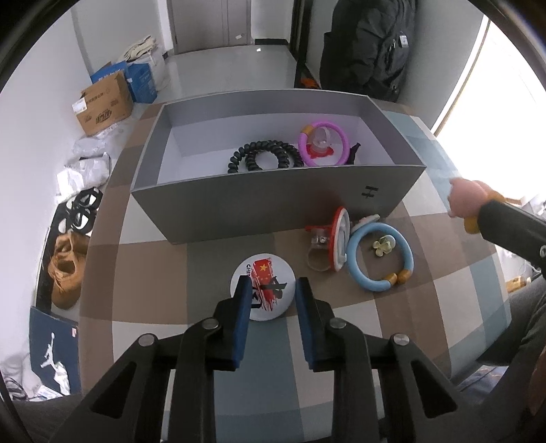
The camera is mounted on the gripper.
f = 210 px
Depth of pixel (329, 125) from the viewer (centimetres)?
18.0 centimetres

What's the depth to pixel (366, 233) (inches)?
5.7 inches

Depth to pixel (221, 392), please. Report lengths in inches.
3.7 inches

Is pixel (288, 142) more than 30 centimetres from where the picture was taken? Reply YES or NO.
NO

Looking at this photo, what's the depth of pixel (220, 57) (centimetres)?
145.1 centimetres

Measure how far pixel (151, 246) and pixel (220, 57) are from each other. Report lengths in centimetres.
203.4 centimetres

